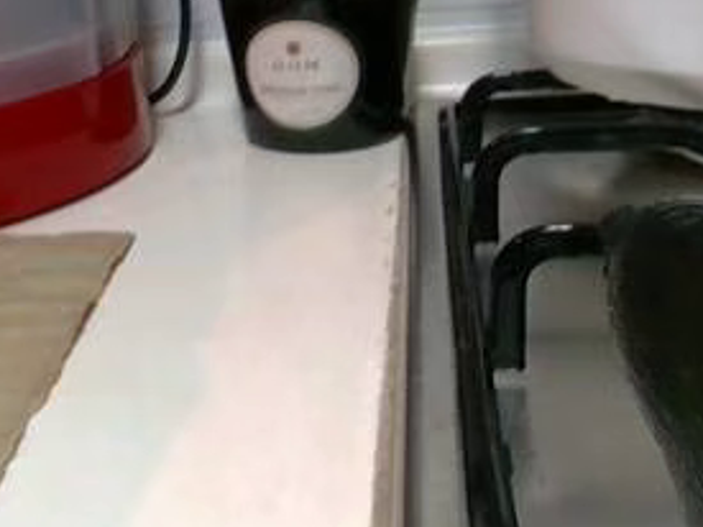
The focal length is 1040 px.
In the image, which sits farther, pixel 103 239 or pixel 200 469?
pixel 103 239

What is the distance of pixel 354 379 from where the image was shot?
11.25 inches

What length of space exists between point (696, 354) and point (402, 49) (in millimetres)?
421

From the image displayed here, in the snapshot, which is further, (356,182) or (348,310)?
(356,182)

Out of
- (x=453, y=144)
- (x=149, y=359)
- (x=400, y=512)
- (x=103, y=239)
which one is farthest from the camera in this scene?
(x=453, y=144)

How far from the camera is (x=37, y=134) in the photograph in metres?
0.422

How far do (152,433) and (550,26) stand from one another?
0.226 meters

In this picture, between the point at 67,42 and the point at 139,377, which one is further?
the point at 67,42

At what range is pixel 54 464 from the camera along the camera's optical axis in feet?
0.827

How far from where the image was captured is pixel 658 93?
36.6 cm

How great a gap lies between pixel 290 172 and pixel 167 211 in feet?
0.215

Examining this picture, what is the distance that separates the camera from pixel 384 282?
13.78 inches

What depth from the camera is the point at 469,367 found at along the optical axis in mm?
258

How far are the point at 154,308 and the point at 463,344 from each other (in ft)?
0.376

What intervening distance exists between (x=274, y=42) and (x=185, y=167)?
0.073m

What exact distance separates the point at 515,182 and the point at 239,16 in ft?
0.558

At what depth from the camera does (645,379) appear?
0.103m

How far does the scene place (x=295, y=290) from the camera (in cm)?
34.5

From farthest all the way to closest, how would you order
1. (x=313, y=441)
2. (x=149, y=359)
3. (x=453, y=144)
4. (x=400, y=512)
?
(x=453, y=144) → (x=149, y=359) → (x=313, y=441) → (x=400, y=512)

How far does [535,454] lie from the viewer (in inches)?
8.95

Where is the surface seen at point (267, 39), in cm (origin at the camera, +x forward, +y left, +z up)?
(47.8, 4.0, 10.5)

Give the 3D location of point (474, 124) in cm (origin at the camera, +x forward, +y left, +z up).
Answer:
(44.9, -5.1, 6.0)

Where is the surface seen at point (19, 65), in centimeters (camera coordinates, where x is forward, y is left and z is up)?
(41.0, 13.8, 8.2)
